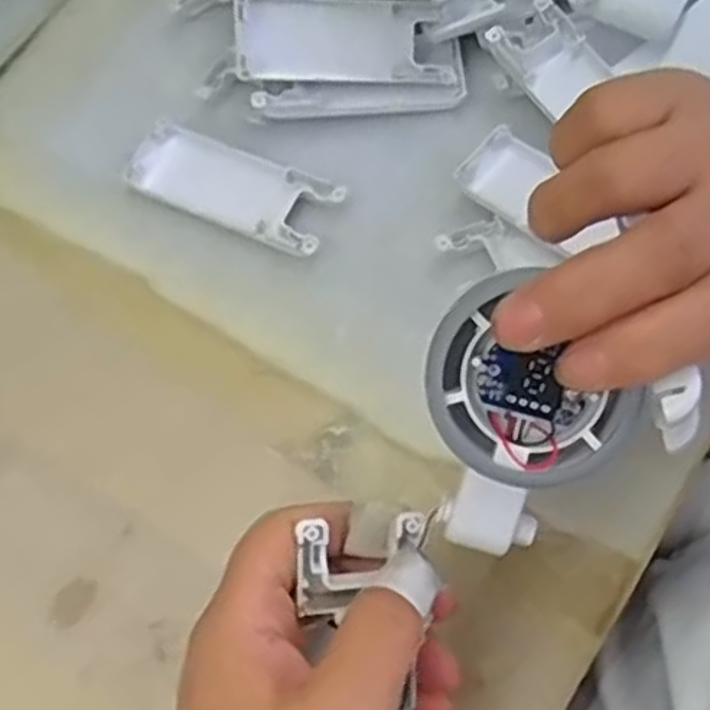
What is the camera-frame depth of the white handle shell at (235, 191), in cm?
42.3
